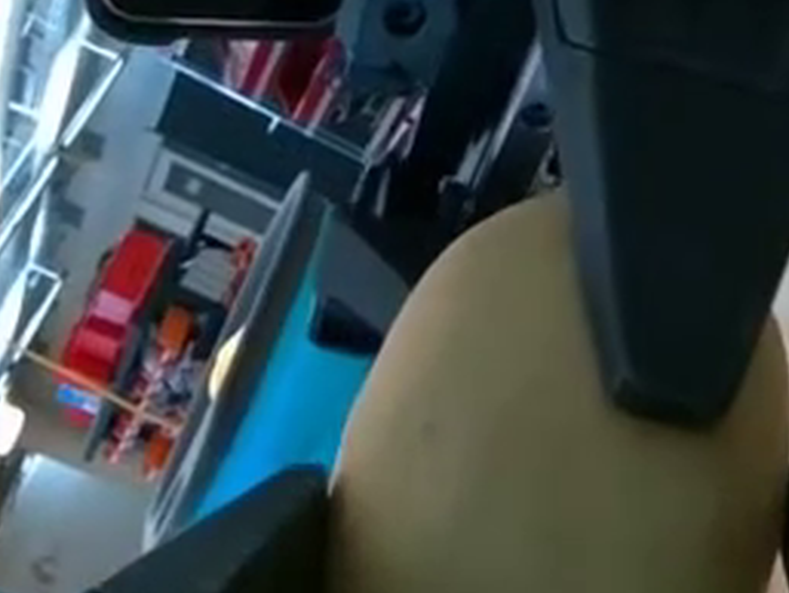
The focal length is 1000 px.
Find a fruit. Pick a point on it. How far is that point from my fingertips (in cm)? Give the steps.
Where the fingertips would meet: pixel (563, 518), depth ≈ 11.0 cm
Fruit: pixel (538, 520), depth ≈ 9.2 cm
Ahead = object depth − fingertip depth = 9.2 − 11.0 = -1.8 cm
Right of the fingertips ≈ -0.4 cm
Down from the fingertips ≈ -0.3 cm
Straight-line distance = √(ahead² + right² + down²) = √((-1.8)² + (-0.4)² + (-0.3)²) = 1.9 cm
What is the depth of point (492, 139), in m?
0.186
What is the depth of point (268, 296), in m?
0.433
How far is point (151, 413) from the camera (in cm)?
325.0
